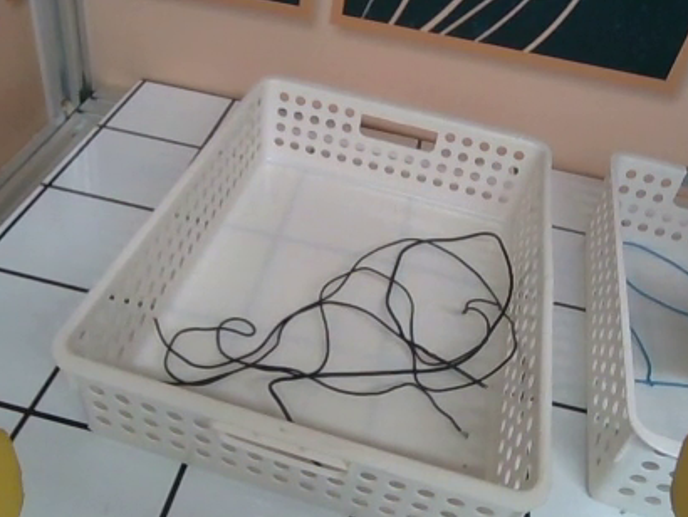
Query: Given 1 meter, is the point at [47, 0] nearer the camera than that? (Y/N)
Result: Y
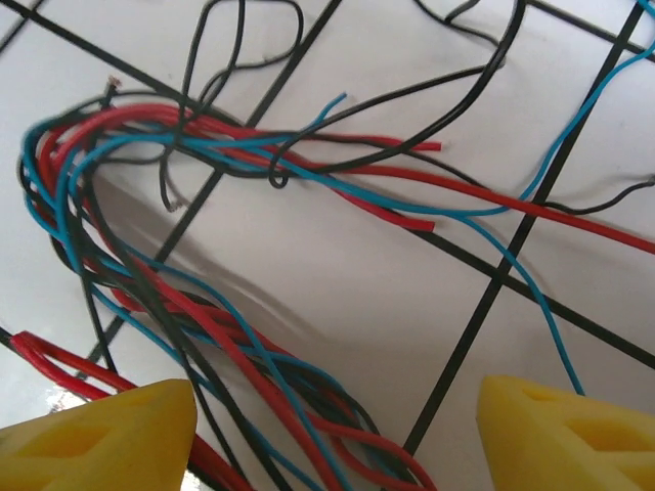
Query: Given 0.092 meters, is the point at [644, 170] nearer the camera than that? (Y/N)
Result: N
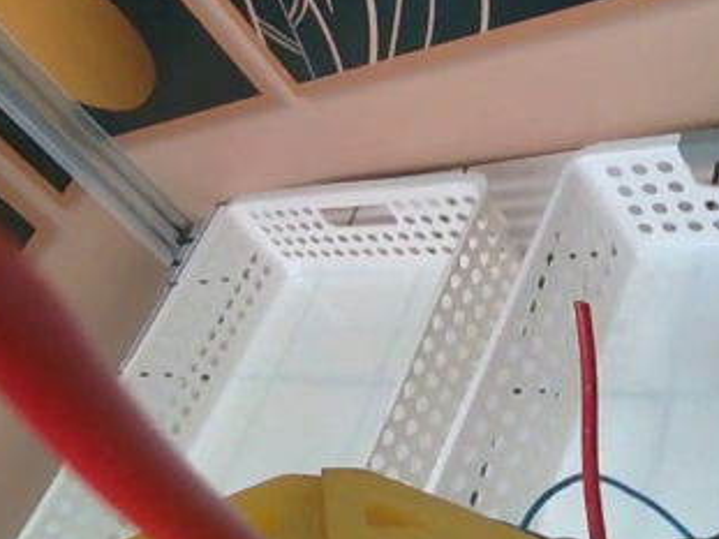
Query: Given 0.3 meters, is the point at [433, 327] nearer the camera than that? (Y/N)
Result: N
